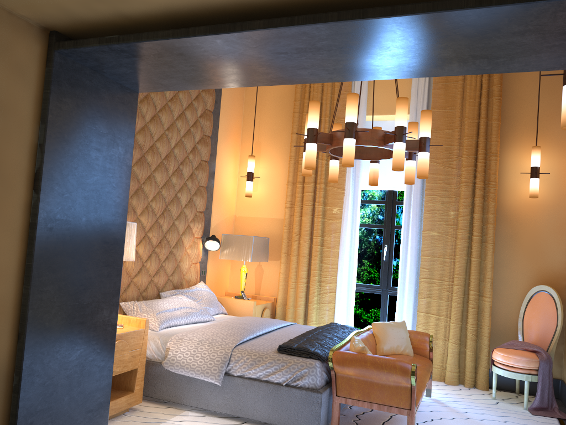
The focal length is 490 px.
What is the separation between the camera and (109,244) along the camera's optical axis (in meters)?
2.54

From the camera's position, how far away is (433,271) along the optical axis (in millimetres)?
5430

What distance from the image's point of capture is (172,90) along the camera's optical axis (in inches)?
102

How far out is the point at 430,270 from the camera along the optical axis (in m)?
5.43

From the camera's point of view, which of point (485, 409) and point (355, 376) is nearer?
point (355, 376)

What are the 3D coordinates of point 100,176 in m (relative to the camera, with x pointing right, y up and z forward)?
(-0.91, 0.23, 2.45)

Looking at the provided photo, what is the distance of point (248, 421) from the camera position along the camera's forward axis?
368cm

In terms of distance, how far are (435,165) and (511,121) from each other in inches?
36.8

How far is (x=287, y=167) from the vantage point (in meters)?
6.30

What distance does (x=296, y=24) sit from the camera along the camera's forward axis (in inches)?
68.0

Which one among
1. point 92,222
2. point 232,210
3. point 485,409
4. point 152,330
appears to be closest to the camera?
point 92,222

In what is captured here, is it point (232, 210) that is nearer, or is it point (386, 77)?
point (386, 77)

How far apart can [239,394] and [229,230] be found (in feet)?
9.99

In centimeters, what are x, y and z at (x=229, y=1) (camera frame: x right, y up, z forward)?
(-19, 80, 177)

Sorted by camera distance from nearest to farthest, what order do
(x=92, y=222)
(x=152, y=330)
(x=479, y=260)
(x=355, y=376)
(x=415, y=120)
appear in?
(x=92, y=222) → (x=355, y=376) → (x=152, y=330) → (x=479, y=260) → (x=415, y=120)

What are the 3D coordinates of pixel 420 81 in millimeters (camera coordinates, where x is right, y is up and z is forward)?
(1591, 1633, 5676)

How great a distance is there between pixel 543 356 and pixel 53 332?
14.0ft

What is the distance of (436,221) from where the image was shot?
5441mm

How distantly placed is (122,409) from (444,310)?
3.47 metres

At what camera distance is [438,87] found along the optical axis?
554 cm

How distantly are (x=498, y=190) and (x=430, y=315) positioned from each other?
156 cm

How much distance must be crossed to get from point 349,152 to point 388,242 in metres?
2.70

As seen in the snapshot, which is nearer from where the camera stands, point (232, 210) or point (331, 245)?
point (331, 245)
